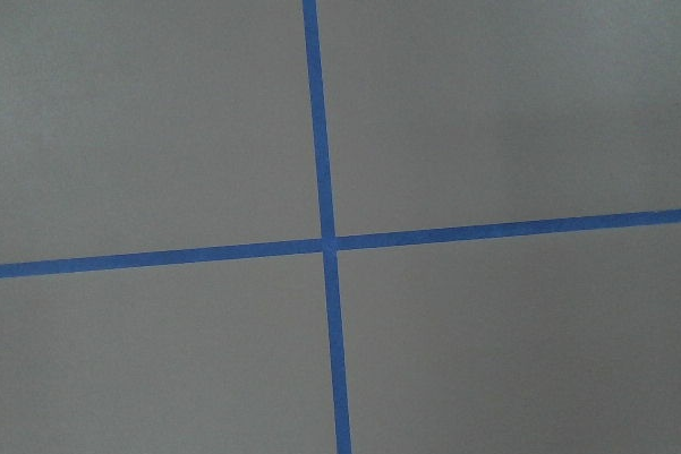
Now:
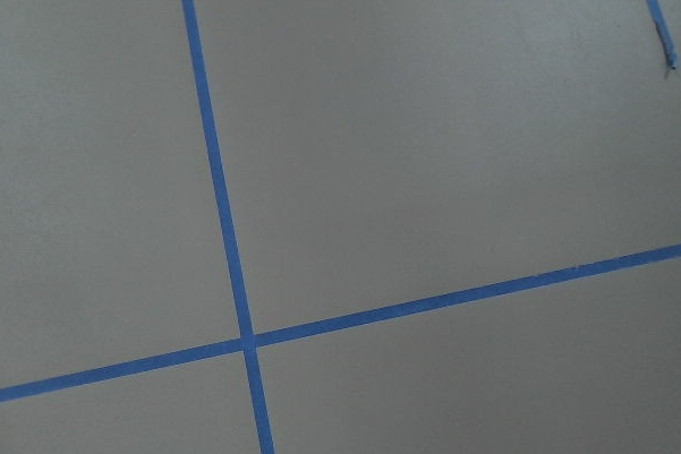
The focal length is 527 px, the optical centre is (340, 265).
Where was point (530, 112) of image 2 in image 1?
[679, 24]
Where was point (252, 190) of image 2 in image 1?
[350, 77]
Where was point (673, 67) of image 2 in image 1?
out of view
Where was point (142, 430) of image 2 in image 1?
[208, 321]
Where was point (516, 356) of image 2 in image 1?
[619, 296]
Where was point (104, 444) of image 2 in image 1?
[168, 330]
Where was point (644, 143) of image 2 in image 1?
out of view
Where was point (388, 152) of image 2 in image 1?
[509, 51]
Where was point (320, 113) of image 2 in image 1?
out of view
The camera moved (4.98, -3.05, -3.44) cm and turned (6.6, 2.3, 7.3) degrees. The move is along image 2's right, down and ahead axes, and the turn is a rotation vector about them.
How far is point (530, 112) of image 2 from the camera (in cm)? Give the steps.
In image 1: (679, 24)
Lens distortion: small
Without the rotation = (679, 24) rotated by (-6.6, -2.3, -7.3) degrees = (608, 62)
Parallax in x = 608 - 530 = 78 px
Pixels from centre = 608 - 340 = 268 px
Depth = (focal length * move right - pixels from centre * move ahead) / parallax = (527 * 4.98 - 268 * (-3.44)) / 78 = (2624.46 - (-921.92)) / 78 = 3546.38 / 78 = 45.5 cm
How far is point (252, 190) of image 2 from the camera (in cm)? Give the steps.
In image 1: (350, 77)
Lens distortion: small
Without the rotation = (350, 77) rotated by (-6.6, -2.3, -7.3) degrees = (309, 144)
Parallax in x = 309 - 252 = 57 px
Pixels from centre = 309 - 340 = -31 px
Depth = (focal length * move right - pixels from centre * move ahead) / parallax = (527 * 4.98 - (-31) * (-3.44)) / 57 = (2624.46 - 106.64) / 57 = 2517.82 / 57 = 44.2 cm
